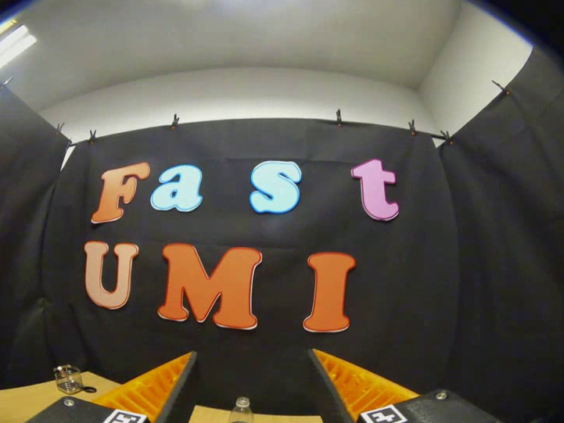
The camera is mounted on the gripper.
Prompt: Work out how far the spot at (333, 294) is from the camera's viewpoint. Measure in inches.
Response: It's roughly 27.8 inches from the lens.

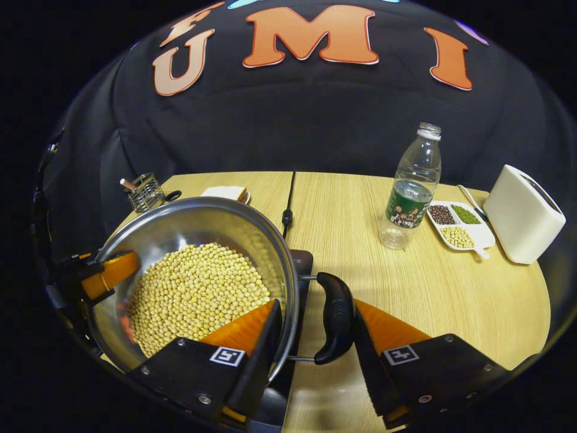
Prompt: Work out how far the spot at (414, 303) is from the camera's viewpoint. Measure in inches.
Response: It's roughly 8.3 inches from the lens.

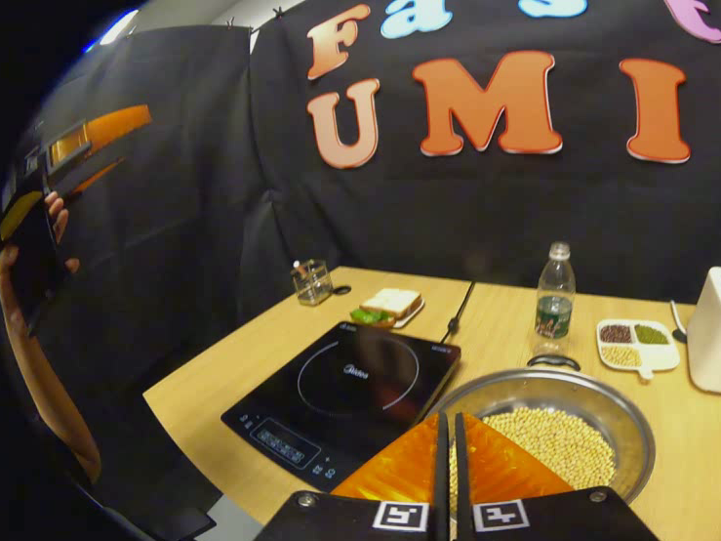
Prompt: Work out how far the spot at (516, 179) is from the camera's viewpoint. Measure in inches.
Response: It's roughly 25.2 inches from the lens.

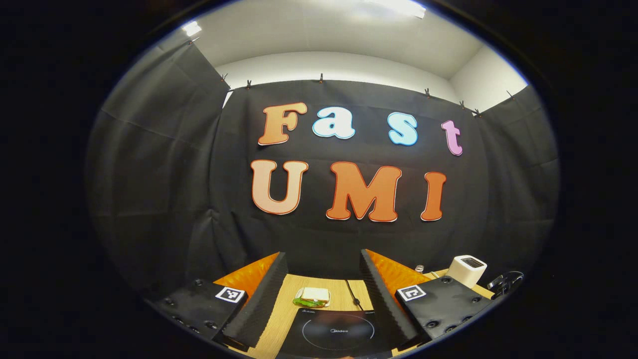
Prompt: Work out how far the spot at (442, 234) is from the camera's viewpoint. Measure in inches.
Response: It's roughly 22.5 inches from the lens.

